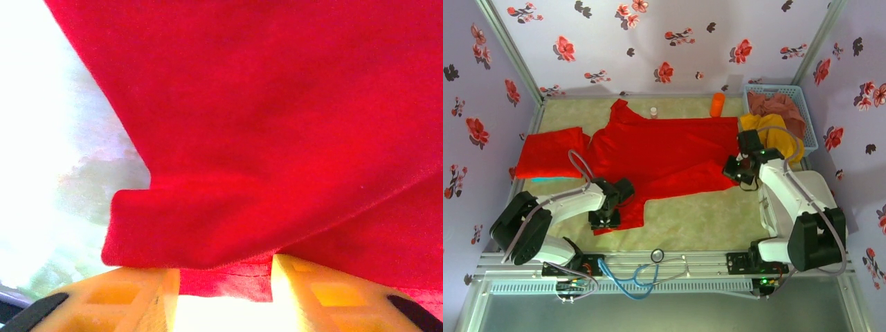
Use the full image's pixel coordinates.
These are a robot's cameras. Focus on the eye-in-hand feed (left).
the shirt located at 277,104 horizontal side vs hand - Right
